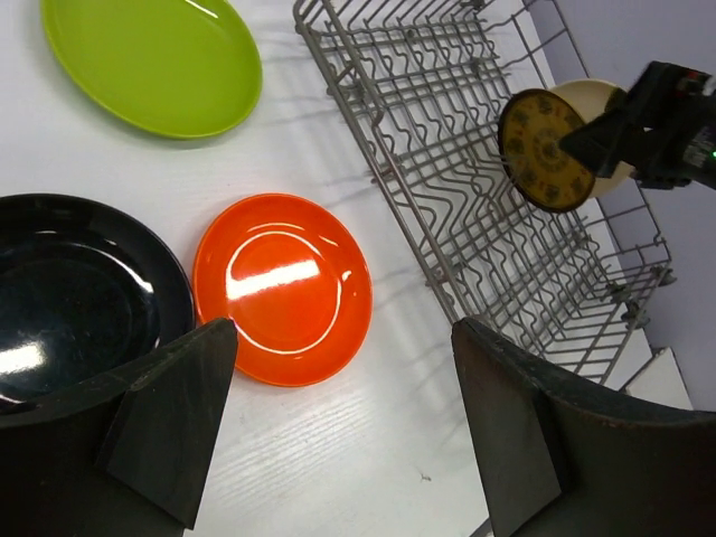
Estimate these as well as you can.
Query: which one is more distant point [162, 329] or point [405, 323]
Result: point [405, 323]
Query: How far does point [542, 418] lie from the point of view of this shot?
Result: ~7.7 centimeters
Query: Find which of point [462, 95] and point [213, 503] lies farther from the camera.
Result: point [462, 95]
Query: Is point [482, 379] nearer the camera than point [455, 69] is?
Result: yes
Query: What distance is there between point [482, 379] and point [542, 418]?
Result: ~3.7 centimeters
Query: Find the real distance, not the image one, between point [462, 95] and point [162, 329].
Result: ~45.4 centimeters
